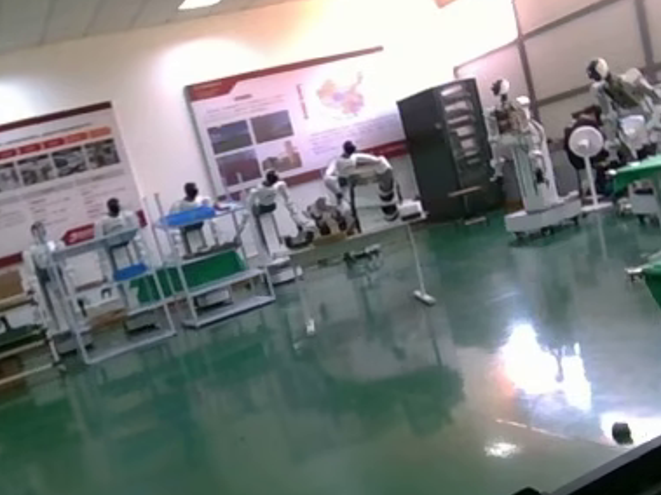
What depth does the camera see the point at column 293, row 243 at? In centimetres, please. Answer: 512 centimetres
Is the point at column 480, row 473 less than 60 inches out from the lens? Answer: no
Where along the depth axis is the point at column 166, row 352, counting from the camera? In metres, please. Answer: 5.54 metres
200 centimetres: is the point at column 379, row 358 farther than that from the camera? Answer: yes
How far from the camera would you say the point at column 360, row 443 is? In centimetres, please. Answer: 294 centimetres
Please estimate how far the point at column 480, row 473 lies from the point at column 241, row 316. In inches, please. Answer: 158 inches
